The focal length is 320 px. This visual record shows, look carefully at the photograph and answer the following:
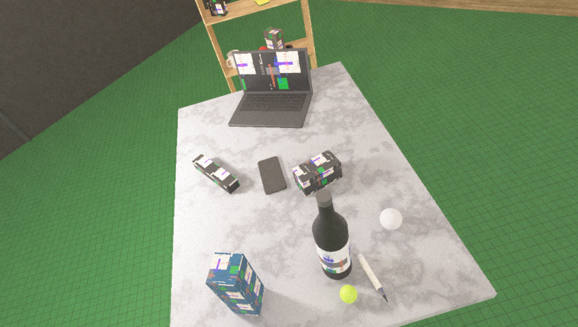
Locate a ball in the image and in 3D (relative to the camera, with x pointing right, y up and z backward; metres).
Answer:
(348, 293), at (0.135, -0.295, -0.728)

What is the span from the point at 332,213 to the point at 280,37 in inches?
57.06

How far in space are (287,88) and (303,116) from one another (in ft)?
0.592

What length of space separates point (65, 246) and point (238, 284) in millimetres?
1995

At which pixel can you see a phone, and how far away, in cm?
[271, 175], 105.2 cm

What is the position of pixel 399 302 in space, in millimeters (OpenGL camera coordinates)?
(250, -316, -731)

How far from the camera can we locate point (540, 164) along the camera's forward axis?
1.825 meters

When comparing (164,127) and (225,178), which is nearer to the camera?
(225,178)

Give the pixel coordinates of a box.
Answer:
(216, 174)

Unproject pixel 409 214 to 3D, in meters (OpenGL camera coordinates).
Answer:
(0.326, -0.139, -0.872)

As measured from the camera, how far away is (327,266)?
74.9 cm

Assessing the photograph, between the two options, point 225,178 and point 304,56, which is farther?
point 304,56

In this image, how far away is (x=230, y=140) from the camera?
122.0 cm

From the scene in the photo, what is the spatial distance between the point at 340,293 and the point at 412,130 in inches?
66.81

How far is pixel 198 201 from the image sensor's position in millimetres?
1047

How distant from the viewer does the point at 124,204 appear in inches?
88.38

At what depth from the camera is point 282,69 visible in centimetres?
126.4

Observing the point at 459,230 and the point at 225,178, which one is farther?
the point at 459,230

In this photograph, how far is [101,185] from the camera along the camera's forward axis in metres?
2.423

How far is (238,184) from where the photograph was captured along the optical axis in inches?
41.34
